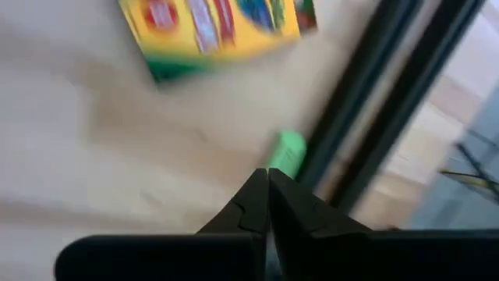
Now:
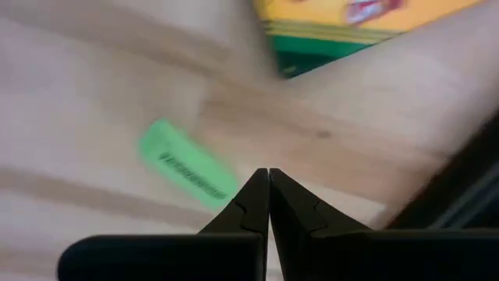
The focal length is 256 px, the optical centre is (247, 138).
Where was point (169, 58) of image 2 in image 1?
[62, 70]
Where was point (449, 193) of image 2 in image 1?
[302, 179]
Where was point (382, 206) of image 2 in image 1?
hidden
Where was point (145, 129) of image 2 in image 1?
[38, 133]
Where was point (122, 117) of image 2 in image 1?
[13, 121]
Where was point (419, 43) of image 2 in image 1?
[258, 67]
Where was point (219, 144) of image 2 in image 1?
[111, 145]
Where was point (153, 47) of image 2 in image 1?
[46, 60]
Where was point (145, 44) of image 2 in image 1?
[39, 58]
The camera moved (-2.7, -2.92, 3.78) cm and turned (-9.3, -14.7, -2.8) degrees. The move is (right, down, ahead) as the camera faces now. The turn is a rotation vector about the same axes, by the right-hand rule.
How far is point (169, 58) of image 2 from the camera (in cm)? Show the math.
In image 1: (62, 70)
Lens distortion: small
With the camera's turn undone = (62, 70) rotated by (9.3, 14.7, 2.8) degrees = (145, 29)
Parallax in y = 29 - 58 = -29 px
Pixels from centre = 29 - 138 = -109 px
Depth = (focal length * move down - pixels from centre * move ahead) / parallax = (256 * (-2.92) - (-109) * 3.78) / (-29) = (-747.52 - (-412.02)) / (-29) = -335.5 / (-29) = 11.6 cm
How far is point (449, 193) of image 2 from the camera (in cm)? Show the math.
In image 1: (302, 179)
Lens distortion: small
With the camera's turn undone = (302, 179) rotated by (9.3, 14.7, 2.8) degrees = (374, 143)
Parallax in x = 374 - 449 = -75 px
Pixels from centre = 374 - 247 = 127 px
Depth = (focal length * move right - pixels from centre * move ahead) / parallax = (256 * (-2.7) - 127 * 3.78) / (-75) = (-691.2 - 480.06) / (-75) = -1171.26 / (-75) = 15.6 cm
